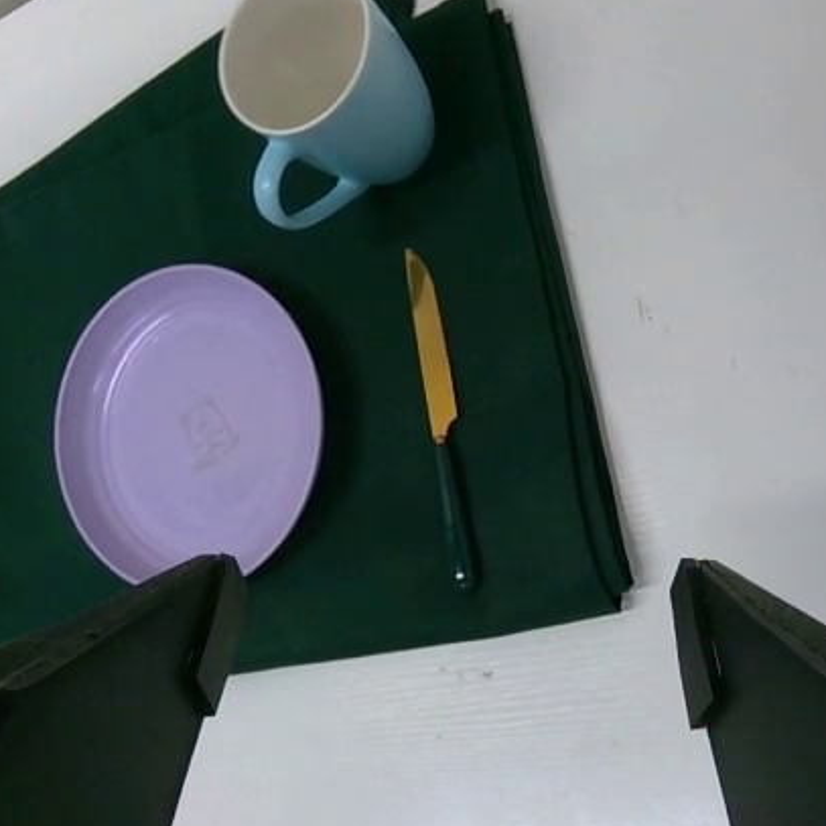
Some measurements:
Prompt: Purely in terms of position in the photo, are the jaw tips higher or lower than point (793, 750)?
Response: higher

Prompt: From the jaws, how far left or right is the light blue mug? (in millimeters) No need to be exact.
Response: 81 millimetres to the left

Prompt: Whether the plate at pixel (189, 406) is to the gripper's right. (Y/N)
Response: N

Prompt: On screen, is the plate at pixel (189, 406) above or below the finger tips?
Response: above

